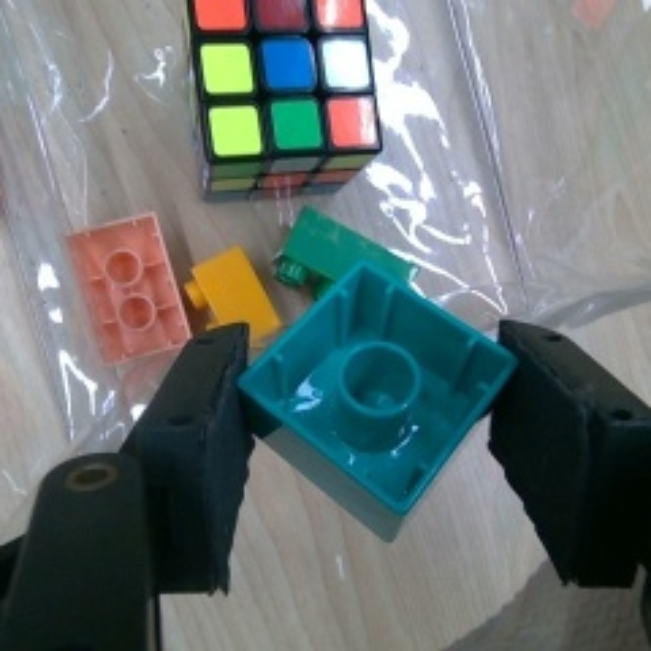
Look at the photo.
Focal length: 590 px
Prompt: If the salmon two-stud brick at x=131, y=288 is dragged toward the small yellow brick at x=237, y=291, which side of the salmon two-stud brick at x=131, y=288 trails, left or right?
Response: left

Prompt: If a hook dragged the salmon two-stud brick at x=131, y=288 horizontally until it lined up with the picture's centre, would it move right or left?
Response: right

